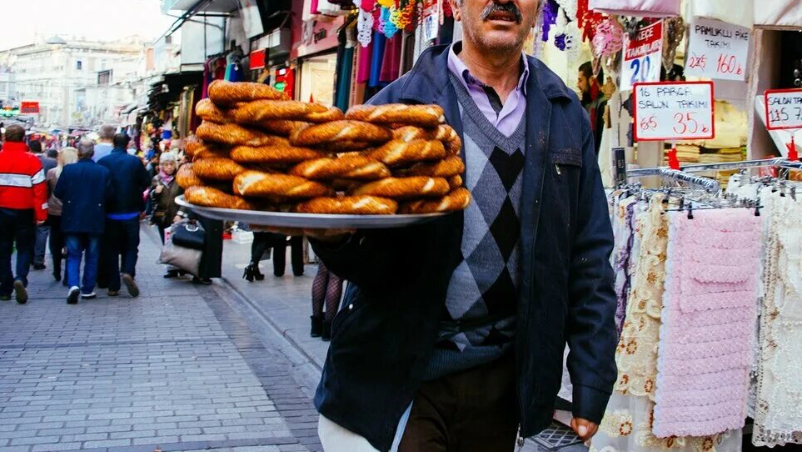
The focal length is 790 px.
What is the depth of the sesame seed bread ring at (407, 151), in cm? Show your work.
Edge pixels: (369, 155), (445, 148)
Physical span ~ 17.1 cm
Apparent span = sqrt((445 - 369)**2 + (155 - 148)**2) = 76 px
Distance from the camera = focal length * physical span / apparent span = 790 * 17.1 / 76 = 177.8 cm
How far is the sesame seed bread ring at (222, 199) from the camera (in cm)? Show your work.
Edge pixels: (184, 199), (251, 204)
Physical span ~ 14.3 cm
Apparent span = sqrt((251 - 184)**2 + (204 - 199)**2) = 67 px
Distance from the camera = focal length * physical span / apparent span = 790 * 14.3 / 67 = 168.6 cm
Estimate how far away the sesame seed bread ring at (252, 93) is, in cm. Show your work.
Edge pixels: (207, 92), (288, 98)
Physical span ~ 18.7 cm
Apparent span = sqrt((288 - 207)**2 + (98 - 92)**2) = 81 px
Distance from the camera = focal length * physical span / apparent span = 790 * 18.7 / 81 = 182.4 cm
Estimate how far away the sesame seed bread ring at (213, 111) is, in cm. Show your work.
Edge pixels: (200, 99), (227, 122)
Physical span ~ 8.2 cm
Apparent span = sqrt((227 - 200)**2 + (122 - 99)**2) = 35 px
Distance from the camera = focal length * physical span / apparent span = 790 * 8.2 / 35 = 185.1 cm
